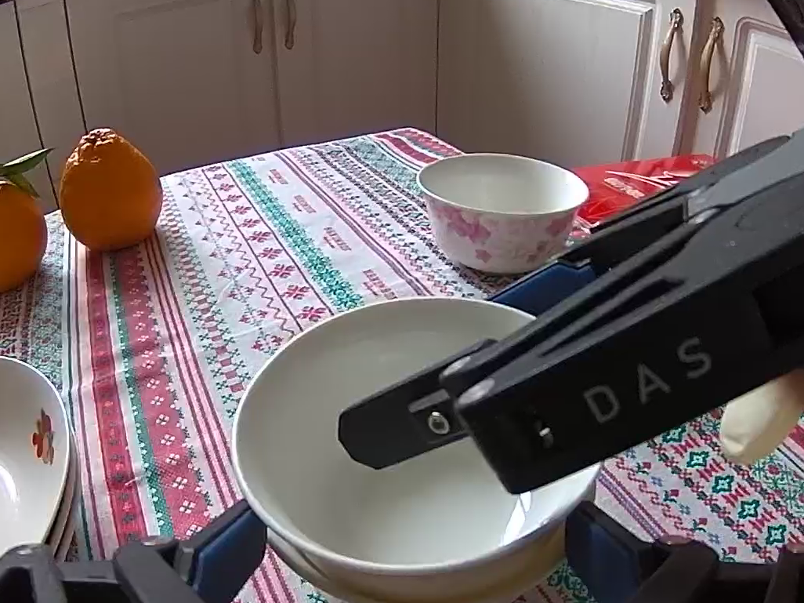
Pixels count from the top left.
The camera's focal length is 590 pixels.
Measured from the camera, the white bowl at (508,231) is 33.0 centimeters away.
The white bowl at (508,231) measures 8.8 centimeters across.
